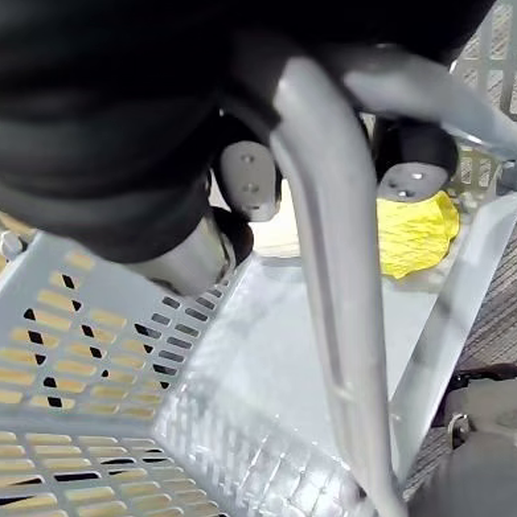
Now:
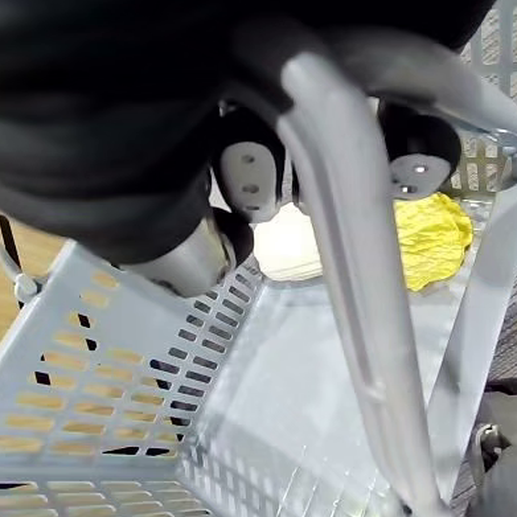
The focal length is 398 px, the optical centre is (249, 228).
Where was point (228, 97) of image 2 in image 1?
on the gripper
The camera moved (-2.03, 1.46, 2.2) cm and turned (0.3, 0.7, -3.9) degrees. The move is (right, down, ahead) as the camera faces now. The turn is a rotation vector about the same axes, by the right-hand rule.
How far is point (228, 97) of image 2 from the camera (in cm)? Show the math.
Match in image 1: it moves with the camera, so can't triangulate
Estimated depth ≈ 6.2 cm
